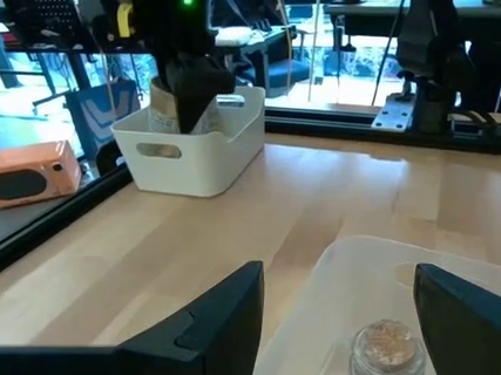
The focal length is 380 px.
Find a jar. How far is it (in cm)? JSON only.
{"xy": [387, 356], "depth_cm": 19.1}
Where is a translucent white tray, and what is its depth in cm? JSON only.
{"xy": [304, 365], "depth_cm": 26.0}
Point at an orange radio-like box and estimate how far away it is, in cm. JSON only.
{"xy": [29, 174], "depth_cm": 217.8}
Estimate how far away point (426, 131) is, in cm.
54.9
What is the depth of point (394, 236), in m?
0.376
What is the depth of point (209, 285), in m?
0.331
